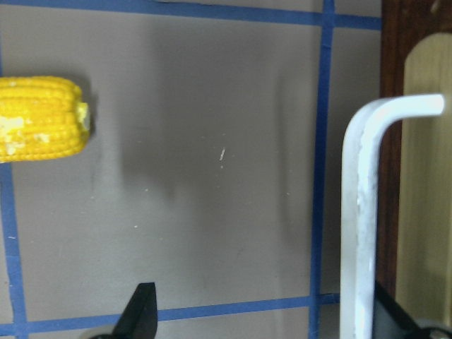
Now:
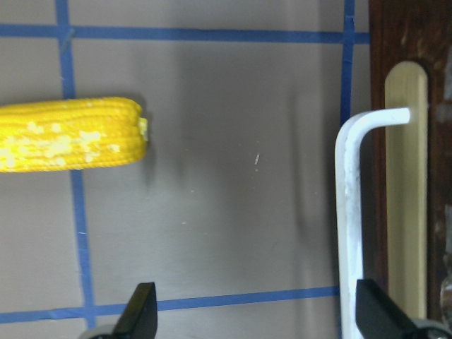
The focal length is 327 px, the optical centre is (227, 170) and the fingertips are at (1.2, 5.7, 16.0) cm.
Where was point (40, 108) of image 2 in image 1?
out of view
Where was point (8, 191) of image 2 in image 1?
out of view
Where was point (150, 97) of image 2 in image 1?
[96, 78]
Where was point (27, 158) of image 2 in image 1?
out of view
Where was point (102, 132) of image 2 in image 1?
[27, 118]
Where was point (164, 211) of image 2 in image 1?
[111, 213]
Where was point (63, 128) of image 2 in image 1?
out of view
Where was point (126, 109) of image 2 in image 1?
[59, 91]
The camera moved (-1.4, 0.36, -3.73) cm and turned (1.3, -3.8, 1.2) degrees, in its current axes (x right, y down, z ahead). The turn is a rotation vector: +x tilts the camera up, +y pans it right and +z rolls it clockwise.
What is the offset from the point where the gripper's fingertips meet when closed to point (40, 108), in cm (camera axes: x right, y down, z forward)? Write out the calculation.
Match in image 1: out of view, so can't triangulate
Depth by eye ≈ 23.2 cm
Right of the camera = (x − centre x) × depth / focal length = (40 − 227) × 23.2 / 327 = -13.3 cm
Down from the camera = (y − centre y) × depth / focal length = (108 − 170) × 23.2 / 327 = -4.4 cm
From the fingertips = (right, down, depth) − fingertips = (-13.3, -4.4, 23.2) − (1.2, 5.7, 16.0) = (-14.5, -10.1, 7.2) cm
Would the fingertips close on that exact spot? no
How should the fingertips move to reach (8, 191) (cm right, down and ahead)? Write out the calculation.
Match in image 1: out of view, so can't triangulate
Depth by eye ≈ 27.3 cm
Right of the camera = (x − centre x) × depth / focal length = (8 − 227) × 27.3 / 327 = -18.3 cm
Down from the camera = (y − centre y) × depth / focal length = (191 − 170) × 27.3 / 327 = 1.8 cm
From the fingertips = (right, down, depth) − fingertips = (-18.3, 1.8, 27.3) − (1.2, 5.7, 16.0) = (-19.5, -3.9, 11.3) cm
Would the fingertips close on that exact spot? no
